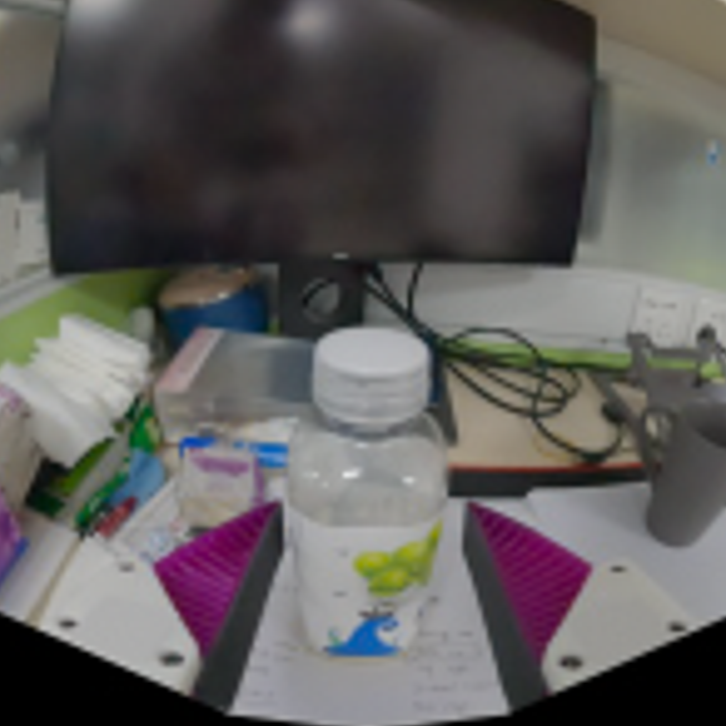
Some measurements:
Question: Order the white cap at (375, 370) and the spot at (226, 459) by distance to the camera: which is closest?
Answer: the white cap at (375, 370)

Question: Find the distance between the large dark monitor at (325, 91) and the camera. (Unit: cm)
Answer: 32.4 cm

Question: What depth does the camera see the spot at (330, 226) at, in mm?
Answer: 384 mm

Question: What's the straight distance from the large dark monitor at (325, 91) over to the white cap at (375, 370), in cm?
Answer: 30.3 cm

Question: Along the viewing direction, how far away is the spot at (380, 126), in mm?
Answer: 348 mm

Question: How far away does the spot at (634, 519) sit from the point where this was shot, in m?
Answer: 0.289 m

